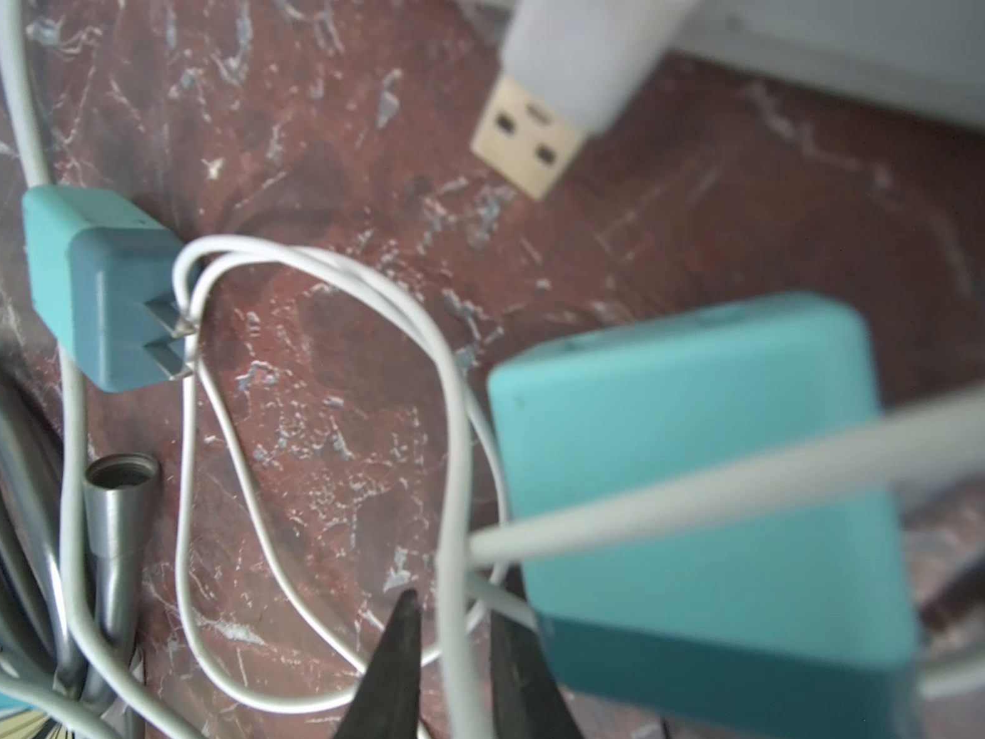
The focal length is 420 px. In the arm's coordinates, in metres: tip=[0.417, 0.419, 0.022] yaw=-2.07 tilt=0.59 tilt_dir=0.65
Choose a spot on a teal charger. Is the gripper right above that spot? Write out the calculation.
Teal charger: pixel (746, 625)
Going straight down, the gripper lands at: (462, 602)
Gap right in the picture ≈ 0.048 m
Gap up in the picture ≈ 0.037 m (measured in the arm's xy plane; from this camera angle, the point appears below the landing spot)
Picture right, in the arm's axes = (cos(yaw), sin(yaw)) = (cos(-2.07), sin(-2.07)) = (-0.479, -0.878)
Picture up, in the arm's axes = (-sin(yaw), cos(yaw)) = (0.878, -0.479)
Move = gap right · picture right + gap up · picture up = 0.048 · (-0.479, -0.878) + 0.037 · (0.878, -0.479) = (0.009, -0.060) m
Goal = tip + move = (0.417, 0.419) + (0.009, -0.060) = (0.426, 0.359) m
Length of the move = √(0.009² + (-0.060)²) = 0.061 m
Lined up (within 0.02 m)? 0.061 ≥ 0.02, so no
